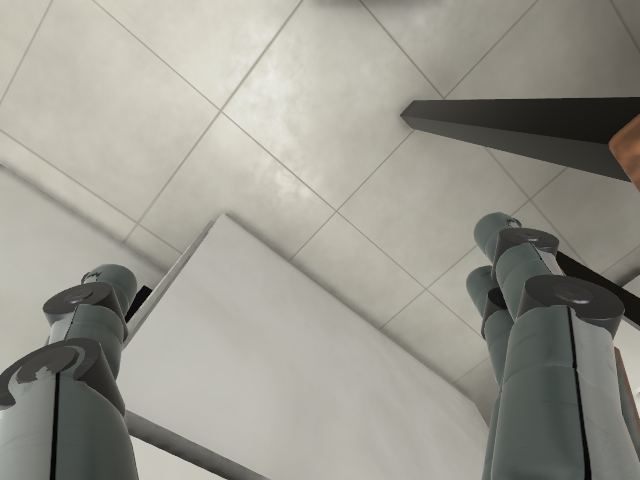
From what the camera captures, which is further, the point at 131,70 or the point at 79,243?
the point at 79,243

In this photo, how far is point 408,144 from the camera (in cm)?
107.3

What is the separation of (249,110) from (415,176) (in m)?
0.594

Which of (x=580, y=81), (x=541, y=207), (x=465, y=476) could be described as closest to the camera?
(x=465, y=476)

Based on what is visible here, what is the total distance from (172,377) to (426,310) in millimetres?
1079

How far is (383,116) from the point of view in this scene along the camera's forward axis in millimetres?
1034

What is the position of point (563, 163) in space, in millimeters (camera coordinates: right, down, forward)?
(327, -103, 432)

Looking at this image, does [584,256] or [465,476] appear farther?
[584,256]

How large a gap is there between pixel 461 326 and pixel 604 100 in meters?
1.183

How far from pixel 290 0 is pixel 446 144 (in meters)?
0.642

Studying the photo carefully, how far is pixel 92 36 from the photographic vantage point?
91.3 cm

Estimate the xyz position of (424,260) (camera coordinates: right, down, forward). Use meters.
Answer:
(0.406, 0.080, 1.250)

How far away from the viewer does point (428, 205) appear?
1161 mm

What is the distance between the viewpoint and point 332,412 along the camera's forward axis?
726 millimetres

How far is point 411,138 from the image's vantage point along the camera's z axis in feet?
3.496

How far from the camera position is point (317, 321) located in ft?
3.267

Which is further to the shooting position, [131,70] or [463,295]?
[463,295]

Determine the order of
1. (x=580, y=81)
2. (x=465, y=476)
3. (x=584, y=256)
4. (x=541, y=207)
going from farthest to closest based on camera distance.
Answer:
(x=584, y=256)
(x=541, y=207)
(x=580, y=81)
(x=465, y=476)

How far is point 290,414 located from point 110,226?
0.935m

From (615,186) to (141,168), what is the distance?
1.667 metres

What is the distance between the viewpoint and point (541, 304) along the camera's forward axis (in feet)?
0.221

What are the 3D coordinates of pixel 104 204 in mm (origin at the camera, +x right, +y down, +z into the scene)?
(-741, -122, 1104)

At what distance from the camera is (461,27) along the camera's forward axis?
947 millimetres
